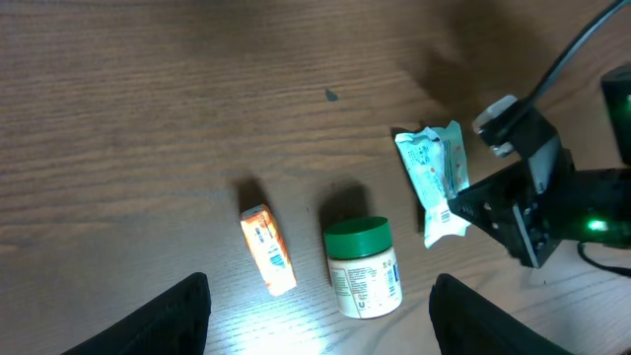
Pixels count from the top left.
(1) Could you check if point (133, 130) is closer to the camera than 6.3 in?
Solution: no
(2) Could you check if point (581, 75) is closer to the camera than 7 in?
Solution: no
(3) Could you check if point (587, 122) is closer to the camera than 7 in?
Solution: no
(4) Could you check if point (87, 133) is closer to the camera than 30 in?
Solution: yes
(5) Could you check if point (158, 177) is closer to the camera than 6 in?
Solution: no
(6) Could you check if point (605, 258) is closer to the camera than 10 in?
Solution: no
